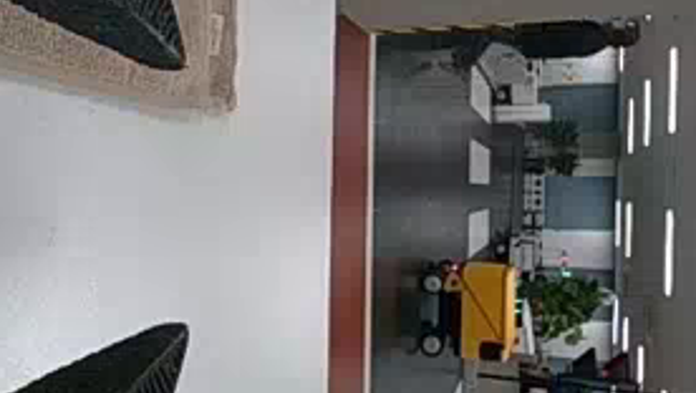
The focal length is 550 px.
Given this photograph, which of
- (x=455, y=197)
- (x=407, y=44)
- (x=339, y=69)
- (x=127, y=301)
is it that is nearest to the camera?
(x=127, y=301)

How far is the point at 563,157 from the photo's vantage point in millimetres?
10932

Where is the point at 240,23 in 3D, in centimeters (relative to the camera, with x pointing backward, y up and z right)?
(-41.9, 13.0, -7.9)

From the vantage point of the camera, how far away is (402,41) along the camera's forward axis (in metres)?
3.791

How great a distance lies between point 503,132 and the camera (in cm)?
975.7

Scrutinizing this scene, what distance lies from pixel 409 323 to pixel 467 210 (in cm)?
273.8

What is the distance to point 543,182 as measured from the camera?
11.126 meters

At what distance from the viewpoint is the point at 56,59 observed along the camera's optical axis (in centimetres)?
27.1

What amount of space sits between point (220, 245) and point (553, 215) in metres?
11.520

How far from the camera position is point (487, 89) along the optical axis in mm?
8114

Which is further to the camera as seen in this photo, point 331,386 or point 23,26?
point 331,386

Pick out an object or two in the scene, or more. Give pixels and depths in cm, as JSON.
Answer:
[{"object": "towel", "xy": [203, 46], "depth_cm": 37.2}]

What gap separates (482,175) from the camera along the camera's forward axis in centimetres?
761.2

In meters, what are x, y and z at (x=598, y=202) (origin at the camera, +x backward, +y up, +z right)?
(-10.632, -0.126, 5.078)

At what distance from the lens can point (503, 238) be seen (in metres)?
10.134

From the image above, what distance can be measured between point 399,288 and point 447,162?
6.066 feet

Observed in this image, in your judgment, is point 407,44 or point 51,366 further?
point 407,44

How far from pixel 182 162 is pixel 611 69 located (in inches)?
448.30
